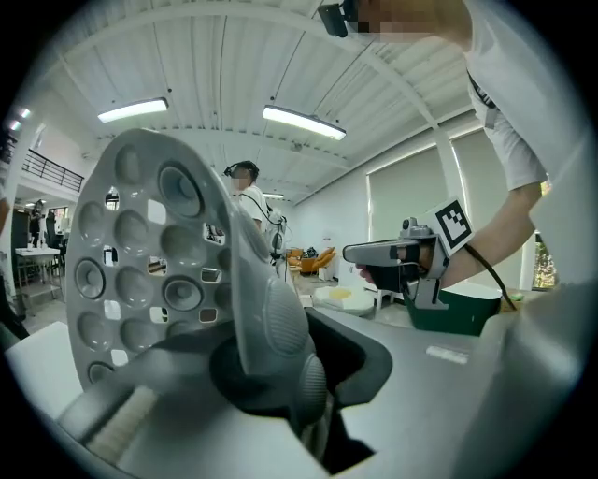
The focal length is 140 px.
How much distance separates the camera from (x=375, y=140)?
204.4 cm

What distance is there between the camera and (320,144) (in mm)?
2321

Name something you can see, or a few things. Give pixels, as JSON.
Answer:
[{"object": "bath mat", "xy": [158, 262]}]

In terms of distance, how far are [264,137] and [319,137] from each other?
3.093ft

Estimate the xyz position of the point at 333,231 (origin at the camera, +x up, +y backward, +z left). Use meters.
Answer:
(0.205, -3.612, -0.872)

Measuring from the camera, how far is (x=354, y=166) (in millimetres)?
2672

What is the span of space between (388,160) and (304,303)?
9.631 feet

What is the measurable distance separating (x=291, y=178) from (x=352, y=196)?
5.956 ft

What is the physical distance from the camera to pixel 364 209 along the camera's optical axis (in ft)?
9.004

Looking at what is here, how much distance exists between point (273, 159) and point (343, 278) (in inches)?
113.18

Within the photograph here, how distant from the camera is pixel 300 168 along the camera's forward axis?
129.42 inches

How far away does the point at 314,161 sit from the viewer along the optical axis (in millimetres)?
2933

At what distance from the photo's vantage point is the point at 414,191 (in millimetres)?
1845

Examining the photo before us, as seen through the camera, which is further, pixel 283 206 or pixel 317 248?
pixel 283 206

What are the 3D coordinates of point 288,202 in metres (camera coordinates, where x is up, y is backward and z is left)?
(1.324, -4.943, 0.411)

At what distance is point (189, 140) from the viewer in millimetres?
1639

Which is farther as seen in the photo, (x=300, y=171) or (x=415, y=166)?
(x=300, y=171)
